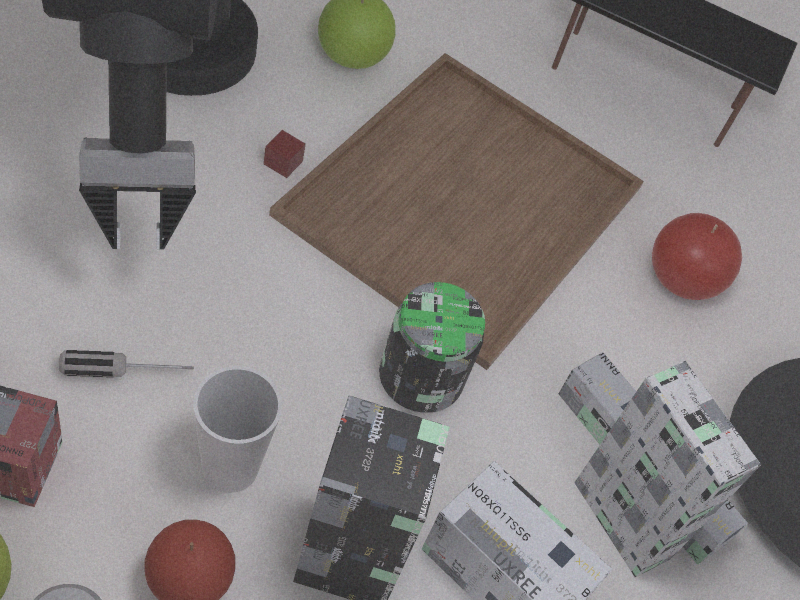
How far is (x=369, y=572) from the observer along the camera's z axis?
2.834 ft

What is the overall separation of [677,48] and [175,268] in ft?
1.82

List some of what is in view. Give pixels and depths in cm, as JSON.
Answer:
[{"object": "tray", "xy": [460, 199], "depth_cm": 116.2}, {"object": "cube", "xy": [284, 153], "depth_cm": 112.3}]

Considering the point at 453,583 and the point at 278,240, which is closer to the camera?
the point at 453,583

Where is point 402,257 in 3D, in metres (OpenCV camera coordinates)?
(0.002, -0.040, 1.109)

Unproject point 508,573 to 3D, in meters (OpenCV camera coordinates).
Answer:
(0.081, 0.203, 0.870)

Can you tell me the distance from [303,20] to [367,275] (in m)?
0.35

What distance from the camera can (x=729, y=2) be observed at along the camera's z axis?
1.42 m

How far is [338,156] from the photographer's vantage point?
1.15 m

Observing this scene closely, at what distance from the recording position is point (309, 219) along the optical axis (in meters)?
1.11

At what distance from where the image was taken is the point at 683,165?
124.7cm

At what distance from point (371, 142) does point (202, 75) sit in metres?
0.18

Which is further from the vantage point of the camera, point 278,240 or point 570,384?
point 278,240

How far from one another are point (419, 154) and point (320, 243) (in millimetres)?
164

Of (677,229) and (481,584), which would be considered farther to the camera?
(677,229)

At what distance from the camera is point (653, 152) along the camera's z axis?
1250 millimetres

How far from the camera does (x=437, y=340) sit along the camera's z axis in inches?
37.21

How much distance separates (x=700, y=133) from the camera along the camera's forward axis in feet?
4.20
